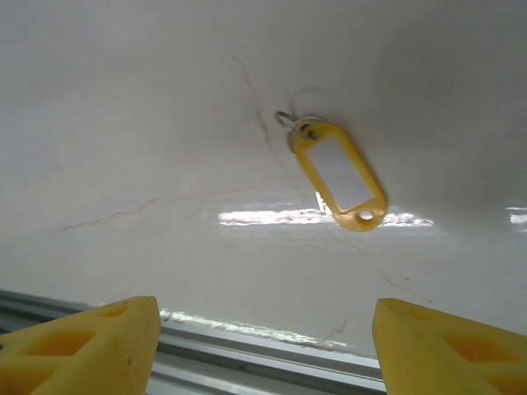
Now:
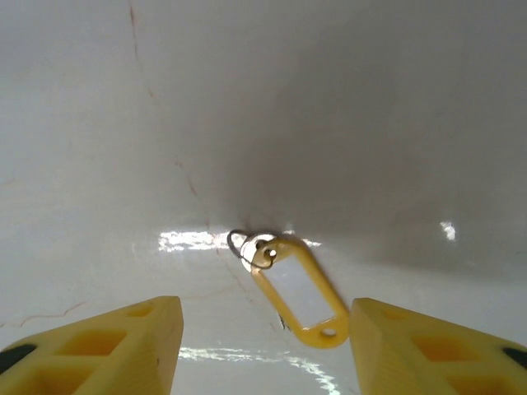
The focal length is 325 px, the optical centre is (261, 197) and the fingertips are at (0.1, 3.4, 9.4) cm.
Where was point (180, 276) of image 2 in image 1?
[234, 167]
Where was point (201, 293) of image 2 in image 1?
[250, 183]
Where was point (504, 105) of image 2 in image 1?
out of view
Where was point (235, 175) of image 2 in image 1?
[283, 62]
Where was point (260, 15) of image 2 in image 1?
out of view
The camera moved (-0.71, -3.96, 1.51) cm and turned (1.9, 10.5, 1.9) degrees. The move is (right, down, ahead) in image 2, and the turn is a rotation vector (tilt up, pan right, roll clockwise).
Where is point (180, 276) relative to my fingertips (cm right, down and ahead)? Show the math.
Same point in image 1: (234, 167)
Lens distortion: small
With the camera's turn undone = (234, 167) rotated by (-1.9, -10.5, -1.9) degrees = (172, 179)
Parallax in y = 179 - 276 = -97 px
Pixels from centre = 179 - 197 = -18 px
Depth = (focal length * move down - pixels from centre * move ahead) / parallax = (325 * (-3.96) - (-18) * 1.51) / (-97) = (-1287 - (-27.18)) / (-97) = -1259.82 / (-97) = 13.0 cm
Right of the camera = (x - centre x) * depth / focal length = (180 - 261) * 13.0 / 325 = -3.2 cm
Down from the camera = (y - centre y) * depth / focal length = (276 - 197) * 13.0 / 325 = 3.2 cm
From the fingertips = (right, down, depth) - fingertips = (-3.2, 3.2, 13.0) - (0.1, 3.4, 9.4) = (-3.3, -0.2, 3.6) cm
Is that point where the fingertips would close? no
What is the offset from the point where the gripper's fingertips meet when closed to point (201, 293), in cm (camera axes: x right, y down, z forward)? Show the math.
Same point in image 1: (250, 183)
Lens distortion: small
With the camera's turn undone = (250, 183) rotated by (-1.9, -10.5, -1.9) degrees = (189, 195)
Parallax in y = 195 - 293 = -98 px
Pixels from centre = 195 - 197 = -2 px
Depth = (focal length * move down - pixels from centre * move ahead) / parallax = (325 * (-3.96) - (-2) * 1.51) / (-98) = (-1287 - (-3.02)) / (-98) = -1283.98 / (-98) = 13.1 cm
Right of the camera = (x - centre x) * depth / focal length = (201 - 261) * 13.1 / 325 = -2.4 cm
Down from the camera = (y - centre y) * depth / focal length = (293 - 197) * 13.1 / 325 = 3.9 cm
From the fingertips = (right, down, depth) - fingertips = (-2.4, 3.9, 13.1) - (0.1, 3.4, 9.4) = (-2.5, 0.5, 3.7) cm
Is that point where the fingertips would close? no
